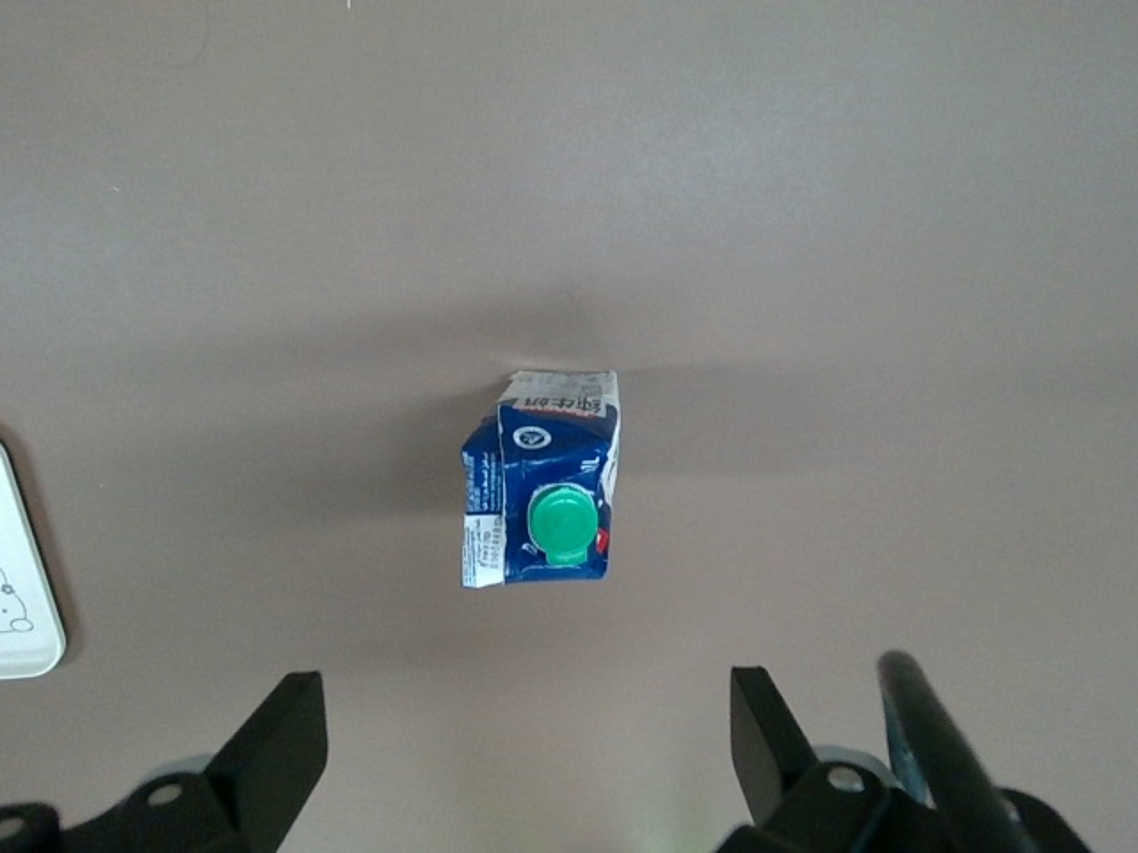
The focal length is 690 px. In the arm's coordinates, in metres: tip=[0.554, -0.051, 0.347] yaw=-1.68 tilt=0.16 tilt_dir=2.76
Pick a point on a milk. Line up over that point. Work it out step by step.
Milk: pixel (544, 507)
Spot straight below the gripper: (560, 469)
Offset right in the picture ≈ -0.008 m
Offset up in the picture ≈ -0.014 m
Picture right, in the arm's axes = (cos(yaw), sin(yaw)) = (cos(-1.68), sin(-1.68)) = (-0.109, -0.994)
Picture up, in the arm's axes = (-sin(yaw), cos(yaw)) = (0.994, -0.109)
Move = offset right × picture right + offset up × picture up = -0.008 × (-0.109, -0.994) + (-0.014) × (0.994, -0.109) = (-0.013, 0.009) m
New position = tip + move = (0.554, -0.051) + (-0.013, 0.009) = (0.541, -0.042) m
Length of the move = √((-0.013)² + 0.009²) = 0.016 m
Lined up before moving (within 0.02 m)? 0.016 < 0.02, so yes
